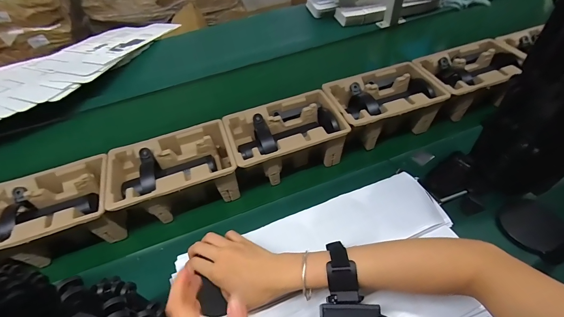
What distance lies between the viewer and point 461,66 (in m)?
0.631

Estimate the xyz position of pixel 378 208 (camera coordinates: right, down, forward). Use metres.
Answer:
(0.151, 0.079, 0.454)

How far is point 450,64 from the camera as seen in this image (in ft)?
2.158

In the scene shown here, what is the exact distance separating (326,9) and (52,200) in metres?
0.971

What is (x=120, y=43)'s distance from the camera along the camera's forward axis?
1.023 meters

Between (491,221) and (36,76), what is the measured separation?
119.8 cm

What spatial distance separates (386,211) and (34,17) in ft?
6.137

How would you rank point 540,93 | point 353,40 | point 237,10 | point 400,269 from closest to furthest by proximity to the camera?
point 400,269
point 540,93
point 353,40
point 237,10

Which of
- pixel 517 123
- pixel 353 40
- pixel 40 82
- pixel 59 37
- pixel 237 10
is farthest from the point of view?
pixel 237 10

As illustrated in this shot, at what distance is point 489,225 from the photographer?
0.498 m

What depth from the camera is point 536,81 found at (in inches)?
15.67

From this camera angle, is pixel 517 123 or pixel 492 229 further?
pixel 492 229

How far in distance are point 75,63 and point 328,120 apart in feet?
2.702

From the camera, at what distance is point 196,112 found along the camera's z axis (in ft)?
3.724

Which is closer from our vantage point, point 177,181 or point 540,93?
point 540,93

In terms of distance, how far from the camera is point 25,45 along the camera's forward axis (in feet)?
4.779

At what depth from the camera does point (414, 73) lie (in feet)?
2.100

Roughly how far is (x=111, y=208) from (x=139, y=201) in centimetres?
4.2

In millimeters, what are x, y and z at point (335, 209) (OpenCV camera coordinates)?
(85, 82, 463)

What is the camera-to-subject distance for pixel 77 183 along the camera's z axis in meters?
0.526

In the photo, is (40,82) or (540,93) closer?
(540,93)

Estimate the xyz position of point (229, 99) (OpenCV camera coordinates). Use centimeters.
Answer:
(-20.7, -23.3, 113.0)

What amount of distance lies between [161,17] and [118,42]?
96.7cm
